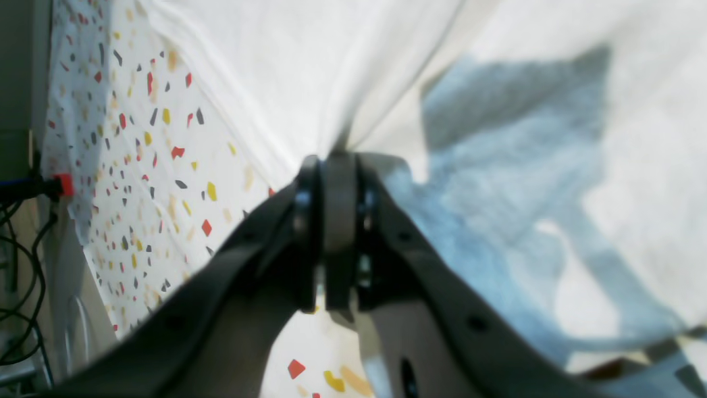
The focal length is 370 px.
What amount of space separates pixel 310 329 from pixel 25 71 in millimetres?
506

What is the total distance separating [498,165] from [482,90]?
0.070ft

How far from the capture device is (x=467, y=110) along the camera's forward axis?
108 millimetres

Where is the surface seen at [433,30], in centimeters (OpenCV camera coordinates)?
(2.3, -4.9, 10.9)

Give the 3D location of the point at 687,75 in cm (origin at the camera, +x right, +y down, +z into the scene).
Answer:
(6.9, -2.5, 7.9)

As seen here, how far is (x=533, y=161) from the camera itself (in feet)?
0.332

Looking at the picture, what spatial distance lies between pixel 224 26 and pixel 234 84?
0.028 metres

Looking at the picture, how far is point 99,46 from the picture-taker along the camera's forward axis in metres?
0.297

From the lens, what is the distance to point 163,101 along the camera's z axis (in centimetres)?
23.7

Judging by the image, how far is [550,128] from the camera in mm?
97

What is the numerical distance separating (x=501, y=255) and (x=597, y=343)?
31 mm

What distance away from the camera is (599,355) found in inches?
3.80

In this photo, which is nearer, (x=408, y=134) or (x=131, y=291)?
(x=408, y=134)

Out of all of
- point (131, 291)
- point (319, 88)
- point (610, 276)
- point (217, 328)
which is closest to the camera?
point (217, 328)

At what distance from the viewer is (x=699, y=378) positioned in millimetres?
84

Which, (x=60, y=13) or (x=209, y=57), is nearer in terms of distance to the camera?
(x=209, y=57)

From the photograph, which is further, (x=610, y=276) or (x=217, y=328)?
(x=610, y=276)

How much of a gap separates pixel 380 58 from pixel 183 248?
0.197 metres

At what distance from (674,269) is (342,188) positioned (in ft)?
0.255

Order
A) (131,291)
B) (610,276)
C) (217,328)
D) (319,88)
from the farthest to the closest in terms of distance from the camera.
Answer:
(131,291) > (319,88) > (610,276) > (217,328)

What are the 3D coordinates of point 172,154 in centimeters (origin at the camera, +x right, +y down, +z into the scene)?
(-12.1, -3.0, 23.9)

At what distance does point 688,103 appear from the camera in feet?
0.261

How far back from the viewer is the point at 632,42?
84 mm
